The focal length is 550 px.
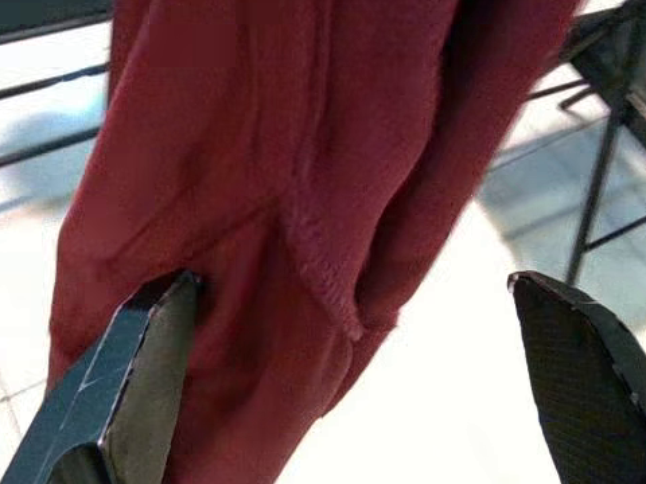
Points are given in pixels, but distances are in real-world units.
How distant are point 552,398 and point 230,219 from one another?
6.3 centimetres

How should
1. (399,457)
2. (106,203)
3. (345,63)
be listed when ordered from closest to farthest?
1. (345,63)
2. (106,203)
3. (399,457)

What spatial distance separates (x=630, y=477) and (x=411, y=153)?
0.05 m

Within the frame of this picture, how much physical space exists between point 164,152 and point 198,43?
21 mm

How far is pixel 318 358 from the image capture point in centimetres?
10.9

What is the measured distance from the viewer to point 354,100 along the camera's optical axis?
0.256ft

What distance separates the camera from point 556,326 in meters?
0.10

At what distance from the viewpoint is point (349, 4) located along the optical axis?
0.234 feet

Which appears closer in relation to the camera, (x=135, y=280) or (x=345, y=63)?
(x=345, y=63)

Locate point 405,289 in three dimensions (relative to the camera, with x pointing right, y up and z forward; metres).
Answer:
(0.016, -0.009, 0.108)

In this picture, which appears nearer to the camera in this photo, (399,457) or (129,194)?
(129,194)

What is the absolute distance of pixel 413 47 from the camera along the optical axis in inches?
2.85

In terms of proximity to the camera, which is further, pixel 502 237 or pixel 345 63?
pixel 502 237

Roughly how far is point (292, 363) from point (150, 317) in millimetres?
37

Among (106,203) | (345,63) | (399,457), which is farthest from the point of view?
(399,457)

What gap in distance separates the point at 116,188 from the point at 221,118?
2.5 centimetres

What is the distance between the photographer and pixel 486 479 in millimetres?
815

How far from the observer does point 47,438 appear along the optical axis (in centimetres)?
6.6

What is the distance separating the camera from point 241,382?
0.394 feet

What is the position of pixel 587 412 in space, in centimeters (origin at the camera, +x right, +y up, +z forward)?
(3.9, -2.5, 8.2)

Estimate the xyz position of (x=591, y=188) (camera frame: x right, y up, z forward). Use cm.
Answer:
(40.3, 8.0, 81.3)

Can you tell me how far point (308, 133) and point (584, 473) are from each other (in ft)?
0.21

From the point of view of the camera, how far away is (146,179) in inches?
3.81
